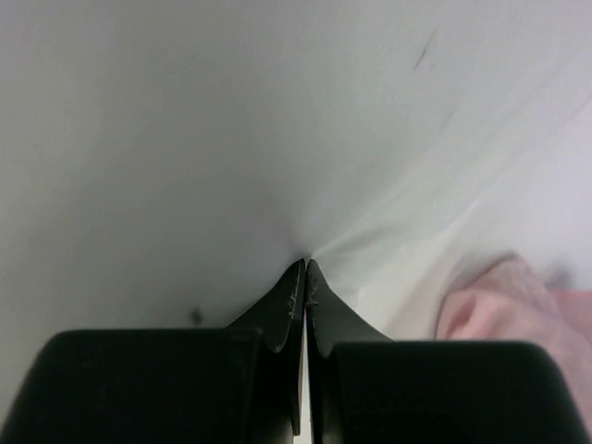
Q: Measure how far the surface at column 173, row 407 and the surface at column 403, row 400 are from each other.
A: My estimate is 20 mm.
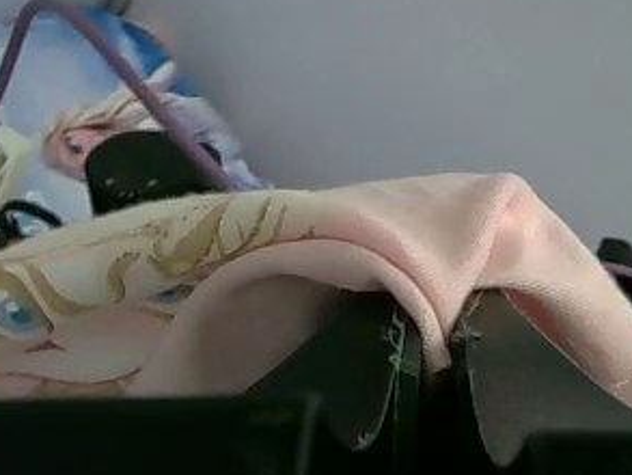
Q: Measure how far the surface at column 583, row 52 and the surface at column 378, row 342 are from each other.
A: My estimate is 820 mm.
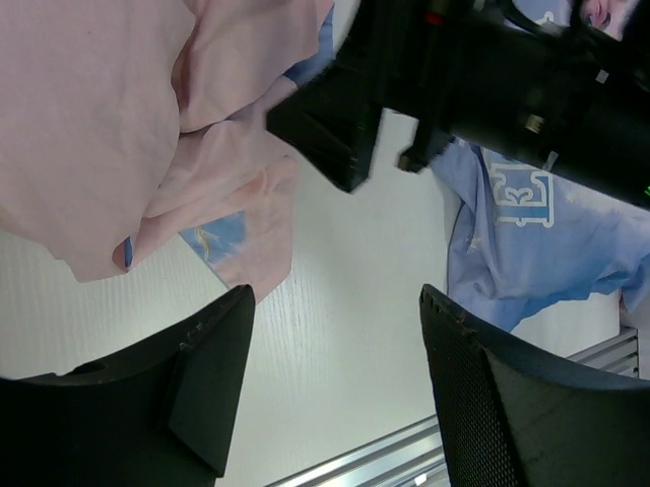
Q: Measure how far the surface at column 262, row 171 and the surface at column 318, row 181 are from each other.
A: My estimate is 80 mm.
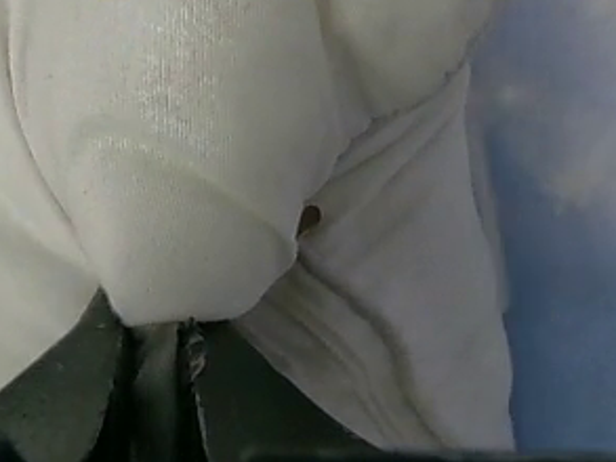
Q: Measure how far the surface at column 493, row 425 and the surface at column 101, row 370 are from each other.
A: My estimate is 119 mm.
